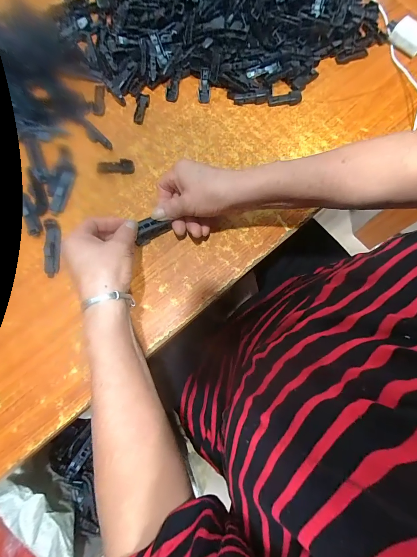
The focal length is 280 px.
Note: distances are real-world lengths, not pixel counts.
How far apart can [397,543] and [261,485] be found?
0.081 metres

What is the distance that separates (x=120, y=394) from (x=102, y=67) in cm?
48.6

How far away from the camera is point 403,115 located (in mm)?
440

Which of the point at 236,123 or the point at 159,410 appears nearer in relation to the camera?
the point at 159,410

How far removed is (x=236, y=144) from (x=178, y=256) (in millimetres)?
195

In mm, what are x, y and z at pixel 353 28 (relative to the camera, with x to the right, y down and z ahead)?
(237, -407, 459)

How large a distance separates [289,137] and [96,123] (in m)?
0.291

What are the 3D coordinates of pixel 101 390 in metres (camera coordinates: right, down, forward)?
(-0.093, 0.097, 0.245)

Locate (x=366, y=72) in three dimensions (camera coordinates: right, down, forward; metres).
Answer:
(0.260, -0.338, 0.463)

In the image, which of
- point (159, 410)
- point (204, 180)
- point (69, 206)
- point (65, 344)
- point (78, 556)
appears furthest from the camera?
point (78, 556)

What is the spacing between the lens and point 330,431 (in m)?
0.150

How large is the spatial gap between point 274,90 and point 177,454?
51.5 centimetres

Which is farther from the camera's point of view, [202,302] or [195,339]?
[195,339]

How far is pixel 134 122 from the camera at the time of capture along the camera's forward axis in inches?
16.78

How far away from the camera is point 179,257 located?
376 mm

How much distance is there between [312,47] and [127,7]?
0.305 meters

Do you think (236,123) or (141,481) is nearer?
(141,481)

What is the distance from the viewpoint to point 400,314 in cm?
18.4

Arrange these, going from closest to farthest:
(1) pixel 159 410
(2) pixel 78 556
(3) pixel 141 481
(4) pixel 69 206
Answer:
(3) pixel 141 481 < (1) pixel 159 410 < (4) pixel 69 206 < (2) pixel 78 556

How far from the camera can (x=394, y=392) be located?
146mm

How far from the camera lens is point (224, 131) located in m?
0.426

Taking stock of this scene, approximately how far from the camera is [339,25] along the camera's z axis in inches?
17.76

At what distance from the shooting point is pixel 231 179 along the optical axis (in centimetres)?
30.4
